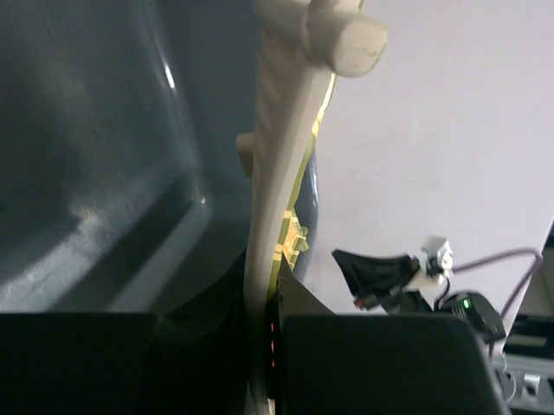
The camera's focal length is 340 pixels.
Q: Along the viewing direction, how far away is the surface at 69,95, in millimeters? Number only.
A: 243
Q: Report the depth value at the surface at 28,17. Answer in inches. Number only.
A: 8.5
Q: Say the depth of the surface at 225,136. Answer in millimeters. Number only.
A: 378
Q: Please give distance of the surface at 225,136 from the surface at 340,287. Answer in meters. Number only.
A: 0.656
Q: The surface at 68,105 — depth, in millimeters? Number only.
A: 243
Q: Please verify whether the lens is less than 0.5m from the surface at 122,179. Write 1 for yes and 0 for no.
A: 1
